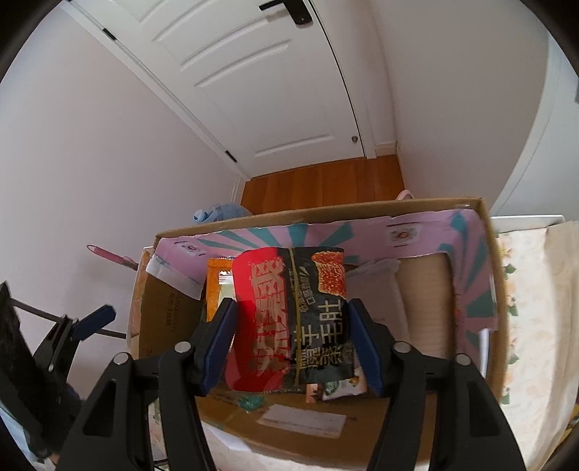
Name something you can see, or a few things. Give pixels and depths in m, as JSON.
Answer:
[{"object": "white door", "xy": [275, 91], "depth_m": 0.810}, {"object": "box", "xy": [170, 308], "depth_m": 0.231}]

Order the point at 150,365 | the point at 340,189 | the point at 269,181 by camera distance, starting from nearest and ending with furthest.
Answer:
1. the point at 150,365
2. the point at 340,189
3. the point at 269,181

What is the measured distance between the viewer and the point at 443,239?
6.14 inches

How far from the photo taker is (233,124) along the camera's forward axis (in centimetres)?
100.9

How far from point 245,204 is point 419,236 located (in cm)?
133.0

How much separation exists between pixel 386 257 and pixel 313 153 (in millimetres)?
1142

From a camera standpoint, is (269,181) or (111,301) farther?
(269,181)

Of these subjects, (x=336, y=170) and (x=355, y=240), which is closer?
(x=355, y=240)

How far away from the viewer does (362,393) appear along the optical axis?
15.8cm

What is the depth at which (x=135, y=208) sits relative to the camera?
0.748 m

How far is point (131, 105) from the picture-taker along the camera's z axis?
2.110 ft

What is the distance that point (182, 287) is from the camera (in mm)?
248

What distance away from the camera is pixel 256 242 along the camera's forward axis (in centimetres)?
20.7

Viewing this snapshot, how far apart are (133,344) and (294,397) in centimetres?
31.8

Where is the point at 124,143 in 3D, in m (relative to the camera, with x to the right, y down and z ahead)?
(-0.686, -0.432, 0.658)

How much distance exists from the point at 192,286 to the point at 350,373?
224 mm

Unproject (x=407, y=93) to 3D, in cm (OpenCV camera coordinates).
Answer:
(35.5, -46.3, 48.1)

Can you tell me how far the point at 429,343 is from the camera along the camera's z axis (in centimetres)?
16.5
